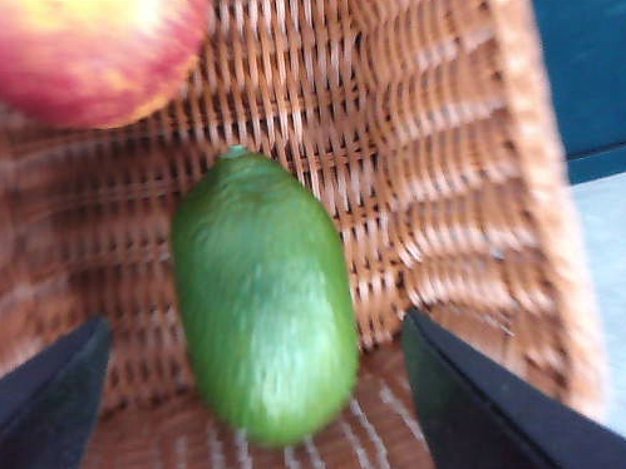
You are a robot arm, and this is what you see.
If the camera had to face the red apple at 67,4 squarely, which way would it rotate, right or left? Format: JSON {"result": "left"}
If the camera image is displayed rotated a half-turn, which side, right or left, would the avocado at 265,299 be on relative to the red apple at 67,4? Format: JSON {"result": "left"}
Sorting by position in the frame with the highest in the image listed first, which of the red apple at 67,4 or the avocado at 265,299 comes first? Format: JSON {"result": "the red apple"}
